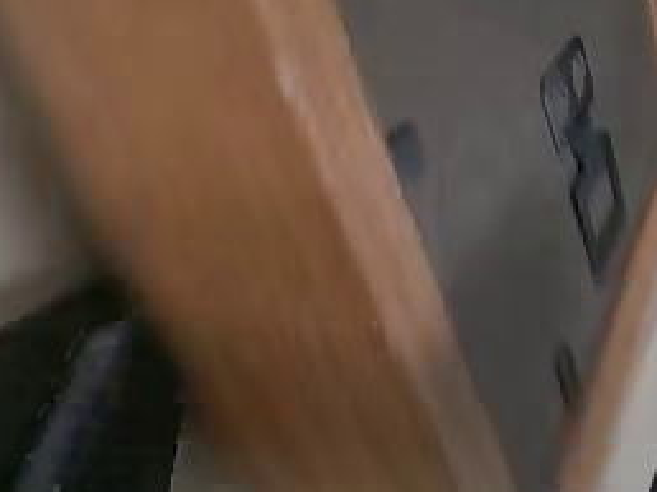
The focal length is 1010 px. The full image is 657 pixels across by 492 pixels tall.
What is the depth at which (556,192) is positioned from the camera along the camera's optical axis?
0.124 metres

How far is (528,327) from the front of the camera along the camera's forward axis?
0.352ft

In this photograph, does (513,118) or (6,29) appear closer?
(6,29)

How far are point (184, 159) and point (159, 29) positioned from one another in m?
0.010

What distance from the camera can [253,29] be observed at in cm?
6.9

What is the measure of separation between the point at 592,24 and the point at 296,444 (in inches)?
3.48

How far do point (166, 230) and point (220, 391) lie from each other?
0.61 inches

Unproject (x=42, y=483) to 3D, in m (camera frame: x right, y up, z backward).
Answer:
(-0.018, -0.015, -0.069)

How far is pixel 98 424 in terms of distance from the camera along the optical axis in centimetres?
7.5

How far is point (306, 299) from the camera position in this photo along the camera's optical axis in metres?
0.078

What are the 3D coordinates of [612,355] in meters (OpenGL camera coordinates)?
(0.039, -0.015, -0.136)

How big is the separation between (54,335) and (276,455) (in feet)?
0.076

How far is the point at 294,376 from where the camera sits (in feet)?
0.273

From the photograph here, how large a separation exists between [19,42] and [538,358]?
0.204ft

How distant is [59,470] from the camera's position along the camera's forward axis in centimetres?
7.0

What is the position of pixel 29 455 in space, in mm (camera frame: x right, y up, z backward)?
(-19, -13, -68)

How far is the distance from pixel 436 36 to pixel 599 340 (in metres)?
0.054

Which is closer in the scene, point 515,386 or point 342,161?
point 342,161

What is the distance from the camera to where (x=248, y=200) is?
0.076 meters

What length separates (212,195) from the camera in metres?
0.077
